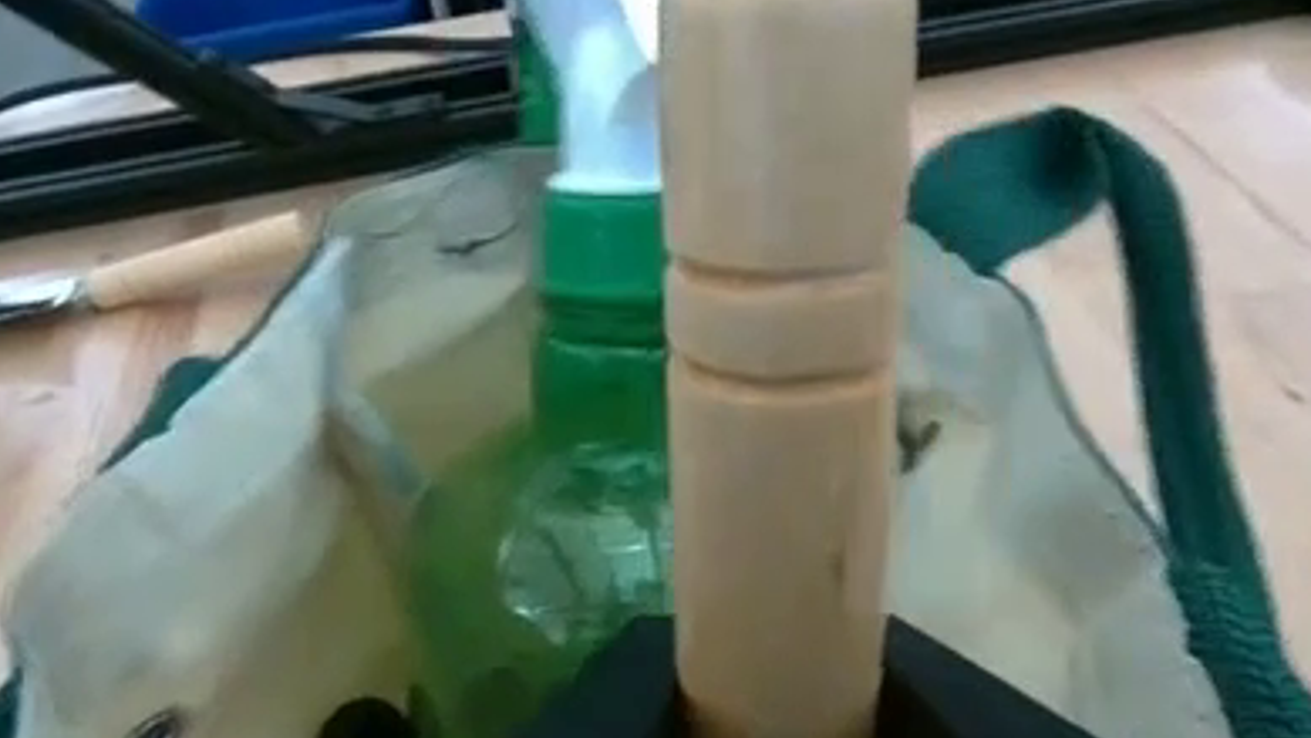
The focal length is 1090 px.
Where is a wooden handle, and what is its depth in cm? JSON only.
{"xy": [786, 11], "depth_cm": 6.4}
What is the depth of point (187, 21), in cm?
210.7
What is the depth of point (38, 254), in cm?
49.3
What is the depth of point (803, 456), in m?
0.076
